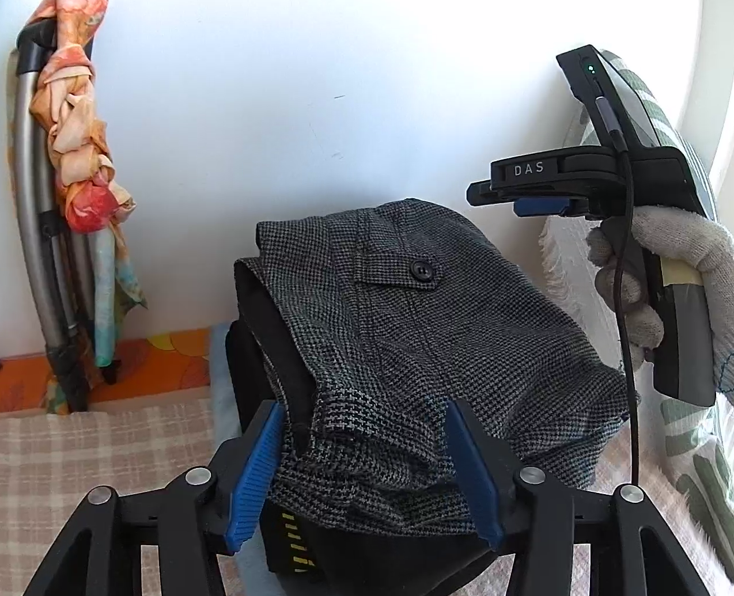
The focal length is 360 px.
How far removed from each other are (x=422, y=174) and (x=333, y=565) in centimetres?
34.9

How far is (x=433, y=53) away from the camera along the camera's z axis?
0.28m

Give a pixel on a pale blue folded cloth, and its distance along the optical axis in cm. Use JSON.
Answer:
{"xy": [269, 589], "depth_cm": 14.1}

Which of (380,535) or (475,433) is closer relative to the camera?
(475,433)

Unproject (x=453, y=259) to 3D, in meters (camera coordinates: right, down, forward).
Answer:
(0.068, -0.031, 0.272)

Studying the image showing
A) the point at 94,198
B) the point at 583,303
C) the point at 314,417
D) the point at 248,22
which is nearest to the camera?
the point at 314,417

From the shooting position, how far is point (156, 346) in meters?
0.31

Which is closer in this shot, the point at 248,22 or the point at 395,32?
the point at 248,22

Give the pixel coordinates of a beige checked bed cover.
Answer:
(44,479)

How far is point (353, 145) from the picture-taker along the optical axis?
306 millimetres

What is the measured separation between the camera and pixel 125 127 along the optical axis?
7.98 inches

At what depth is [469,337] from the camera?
200mm

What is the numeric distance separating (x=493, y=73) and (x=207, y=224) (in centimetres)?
33.5

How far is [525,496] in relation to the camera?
0.210ft

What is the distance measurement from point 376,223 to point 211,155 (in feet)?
0.48

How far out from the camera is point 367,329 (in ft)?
0.66

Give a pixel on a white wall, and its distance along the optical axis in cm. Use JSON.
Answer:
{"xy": [314, 76], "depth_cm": 25.2}

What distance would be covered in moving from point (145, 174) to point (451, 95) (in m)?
0.30

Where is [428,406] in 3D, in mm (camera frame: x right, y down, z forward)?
(27, 46, 145)

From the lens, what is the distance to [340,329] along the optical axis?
190mm

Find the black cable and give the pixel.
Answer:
[623,336]
